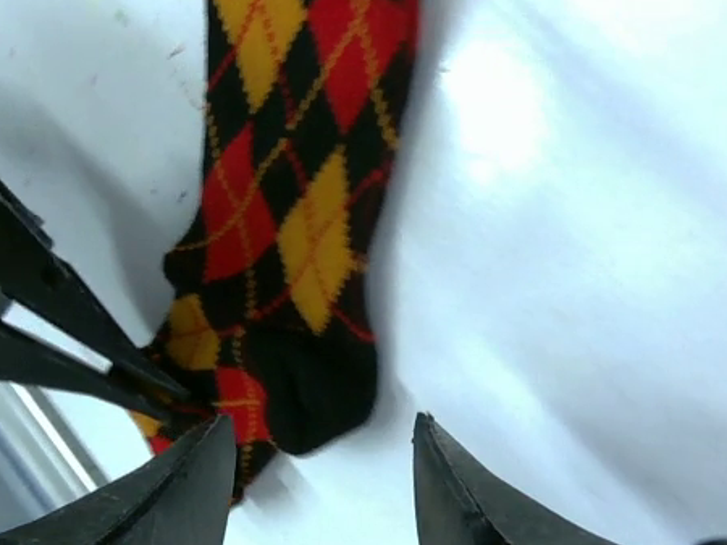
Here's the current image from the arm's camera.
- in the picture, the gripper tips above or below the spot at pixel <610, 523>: Above.
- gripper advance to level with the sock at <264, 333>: 6.8 centimeters.
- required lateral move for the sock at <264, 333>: Left.
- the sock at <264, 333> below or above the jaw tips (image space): Above.
